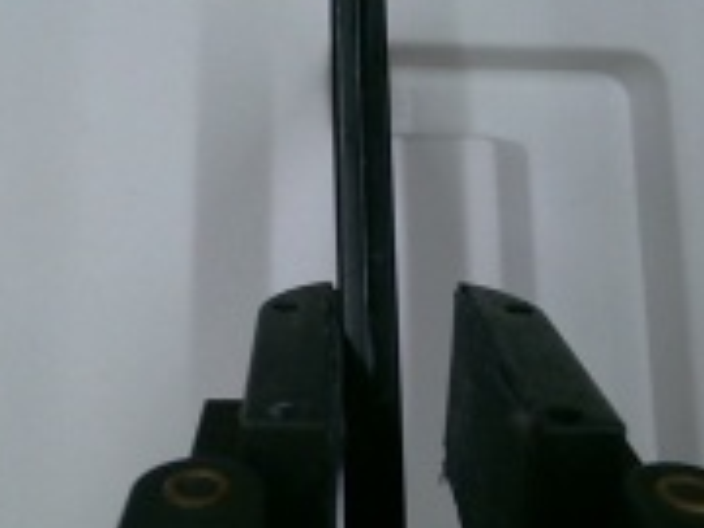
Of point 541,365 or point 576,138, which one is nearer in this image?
point 541,365

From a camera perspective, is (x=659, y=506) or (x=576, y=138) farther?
(x=576, y=138)

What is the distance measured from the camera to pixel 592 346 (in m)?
0.289

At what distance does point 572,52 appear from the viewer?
309 millimetres

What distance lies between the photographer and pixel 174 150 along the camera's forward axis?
28.4 centimetres

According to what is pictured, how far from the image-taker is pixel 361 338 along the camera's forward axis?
10.7 centimetres

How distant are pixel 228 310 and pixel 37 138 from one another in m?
0.086

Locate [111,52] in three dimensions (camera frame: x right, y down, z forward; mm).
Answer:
(-82, -72, 287)

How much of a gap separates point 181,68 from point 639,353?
0.183 metres

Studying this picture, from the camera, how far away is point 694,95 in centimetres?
31.2

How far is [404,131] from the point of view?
29.5cm

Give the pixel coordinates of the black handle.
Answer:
(357,115)

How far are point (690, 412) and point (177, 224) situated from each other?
0.182 metres

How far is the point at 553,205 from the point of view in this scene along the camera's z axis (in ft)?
0.974

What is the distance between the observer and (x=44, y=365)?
0.875 ft

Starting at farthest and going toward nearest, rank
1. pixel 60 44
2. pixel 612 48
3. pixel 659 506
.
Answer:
pixel 612 48 > pixel 60 44 > pixel 659 506

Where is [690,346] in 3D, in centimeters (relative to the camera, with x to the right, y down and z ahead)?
(11.4, 2.8, 29.4)

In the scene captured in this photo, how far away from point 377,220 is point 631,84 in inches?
8.94
